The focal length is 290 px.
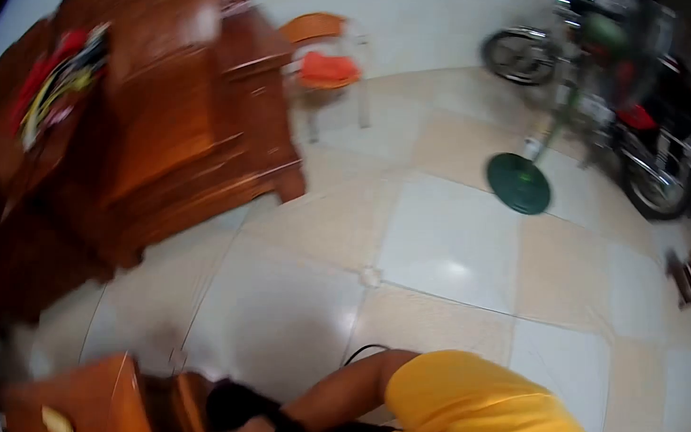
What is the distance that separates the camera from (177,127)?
84.8cm

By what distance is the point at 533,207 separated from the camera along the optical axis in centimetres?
121.4

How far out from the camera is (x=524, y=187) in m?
1.267

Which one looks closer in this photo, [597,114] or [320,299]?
[320,299]

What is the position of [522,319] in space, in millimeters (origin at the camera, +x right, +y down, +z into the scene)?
(664, 398, 912)

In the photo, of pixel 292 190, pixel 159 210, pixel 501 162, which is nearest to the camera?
pixel 159 210

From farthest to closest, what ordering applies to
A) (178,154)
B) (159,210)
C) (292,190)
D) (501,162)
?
1. (501,162)
2. (292,190)
3. (159,210)
4. (178,154)

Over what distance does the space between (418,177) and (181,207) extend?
3.272ft

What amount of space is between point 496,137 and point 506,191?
365mm

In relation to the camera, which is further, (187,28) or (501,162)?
(501,162)

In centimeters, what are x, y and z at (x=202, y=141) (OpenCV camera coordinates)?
(-47.9, -24.5, 85.8)

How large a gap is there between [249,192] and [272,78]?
0.464 m

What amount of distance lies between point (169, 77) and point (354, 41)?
909 mm

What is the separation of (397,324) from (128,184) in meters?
1.095

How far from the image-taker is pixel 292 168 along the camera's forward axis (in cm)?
109.9

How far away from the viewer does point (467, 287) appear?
1.009 m

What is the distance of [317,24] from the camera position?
116.0 centimetres

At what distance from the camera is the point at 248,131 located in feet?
2.872

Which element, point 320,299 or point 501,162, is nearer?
point 320,299

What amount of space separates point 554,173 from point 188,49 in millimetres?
1929

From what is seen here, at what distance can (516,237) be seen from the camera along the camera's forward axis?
44.32 inches

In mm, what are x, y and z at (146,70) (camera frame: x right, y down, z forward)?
(-856, -598, 887)

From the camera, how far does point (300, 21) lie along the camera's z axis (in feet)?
3.635
